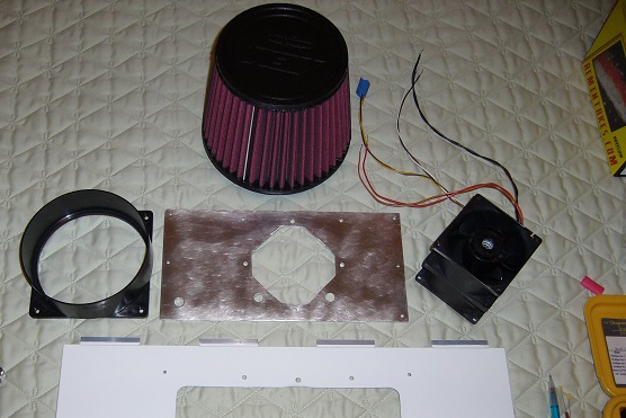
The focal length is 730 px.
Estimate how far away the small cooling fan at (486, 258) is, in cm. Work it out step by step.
Edge pixels: (509, 214), (442, 301)
Real size: about 11.2 cm
Size in the image = sqrt((509 - 442)^2 + (301 - 214)^2) = 110 px
Depth = focal length * real size / size in the image = 730 * 11.2 / 110 = 74.3 cm
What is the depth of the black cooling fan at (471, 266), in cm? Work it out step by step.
Edge pixels: (509, 214), (442, 301)
Real size: about 11.2 cm
Size in the image = sqrt((509 - 442)^2 + (301 - 214)^2) = 110 px
Depth = focal length * real size / size in the image = 730 * 11.2 / 110 = 74.3 cm
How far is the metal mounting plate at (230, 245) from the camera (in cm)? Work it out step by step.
Edge pixels: (162, 264), (404, 267)
Real size: about 25.5 cm
Size in the image = sqrt((404 - 162)^2 + (267 - 264)^2) = 242 px
Depth = focal length * real size / size in the image = 730 * 25.5 / 242 = 76.9 cm
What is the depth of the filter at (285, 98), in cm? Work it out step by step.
Edge pixels: (276, 3), (276, 194)
Real size: about 20.0 cm
Size in the image = 194 - 3 = 191 px
Depth = focal length * real size / size in the image = 730 * 20.0 / 191 = 76.4 cm
